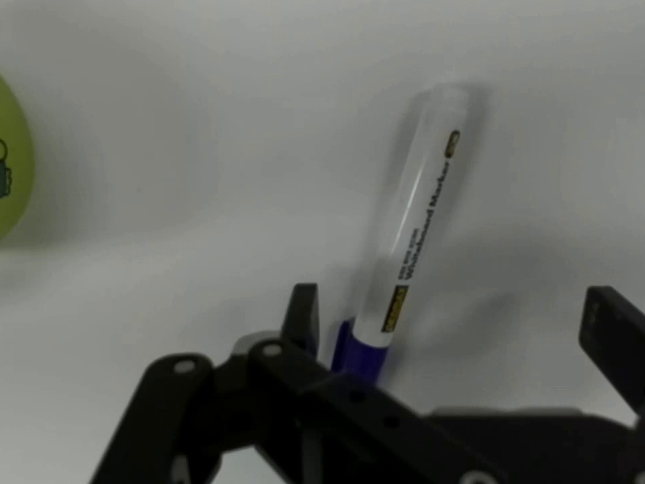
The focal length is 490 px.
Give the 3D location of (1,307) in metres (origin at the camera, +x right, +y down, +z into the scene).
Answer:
(-0.129, 0.026, 0.209)

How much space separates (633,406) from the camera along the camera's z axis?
12.7cm

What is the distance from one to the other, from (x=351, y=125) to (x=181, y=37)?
6.4 cm

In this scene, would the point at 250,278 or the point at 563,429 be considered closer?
the point at 563,429

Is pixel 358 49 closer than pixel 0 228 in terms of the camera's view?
Yes

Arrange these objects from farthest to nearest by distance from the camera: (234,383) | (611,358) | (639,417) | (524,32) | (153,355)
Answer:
(153,355), (524,32), (611,358), (234,383), (639,417)

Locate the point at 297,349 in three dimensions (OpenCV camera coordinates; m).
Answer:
(-0.006, 0.025, 0.118)

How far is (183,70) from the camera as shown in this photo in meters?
0.173

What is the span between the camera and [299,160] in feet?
0.584

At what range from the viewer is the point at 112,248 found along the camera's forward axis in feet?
0.645

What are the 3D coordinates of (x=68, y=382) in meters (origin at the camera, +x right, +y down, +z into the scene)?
(-0.107, 0.060, 0.219)

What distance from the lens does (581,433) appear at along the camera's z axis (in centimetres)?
8.8

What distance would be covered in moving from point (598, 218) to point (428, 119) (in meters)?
0.074

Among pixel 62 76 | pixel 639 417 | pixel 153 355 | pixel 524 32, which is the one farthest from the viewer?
pixel 153 355

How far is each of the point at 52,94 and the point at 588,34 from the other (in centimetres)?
18.3

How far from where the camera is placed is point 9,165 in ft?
0.576

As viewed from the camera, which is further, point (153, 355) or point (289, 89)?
point (153, 355)

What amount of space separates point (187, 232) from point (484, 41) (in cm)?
12.6

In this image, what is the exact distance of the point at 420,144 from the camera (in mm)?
163

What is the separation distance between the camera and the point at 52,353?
0.215m

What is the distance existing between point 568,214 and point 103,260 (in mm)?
177

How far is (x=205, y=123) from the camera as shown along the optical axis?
0.177 m

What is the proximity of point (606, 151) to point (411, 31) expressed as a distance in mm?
80
